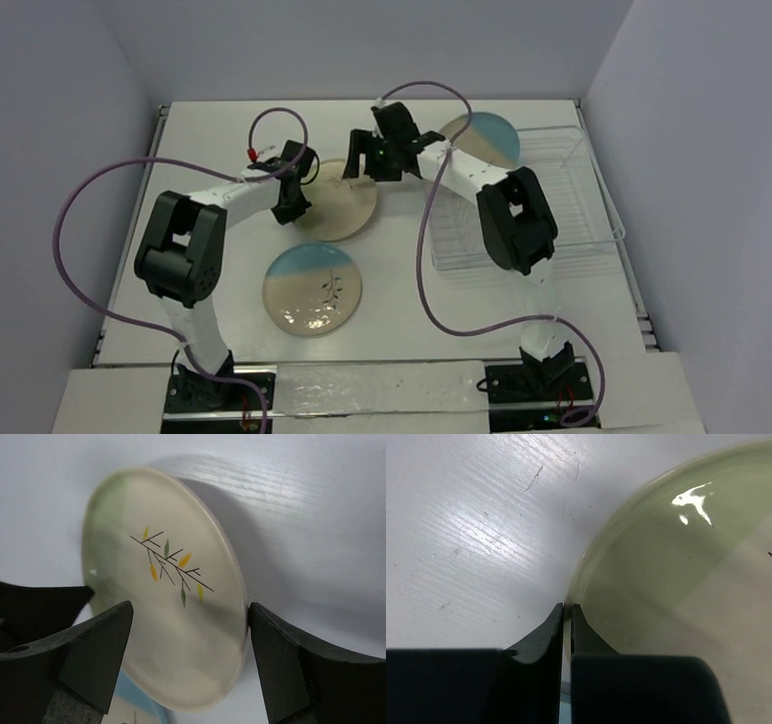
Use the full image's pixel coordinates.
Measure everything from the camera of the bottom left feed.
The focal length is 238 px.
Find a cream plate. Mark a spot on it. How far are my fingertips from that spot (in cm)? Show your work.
Where the fingertips would meet: pixel (189, 607), depth ≈ 14.9 cm
Cream plate: pixel (151, 615), depth ≈ 22.0 cm
Ahead = object depth - fingertip depth = 22.0 - 14.9 = 7.1 cm
Right of the fingertips ≈ -3.8 cm
Down from the fingertips ≈ 1.7 cm
Straight-line distance = sqrt(ahead^2 + right^2 + down^2) = sqrt(7.1^2 + (-3.8)^2 + 1.7^2) = 8.2 cm
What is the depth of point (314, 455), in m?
0.141
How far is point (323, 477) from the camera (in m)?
0.142
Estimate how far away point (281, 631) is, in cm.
9.4
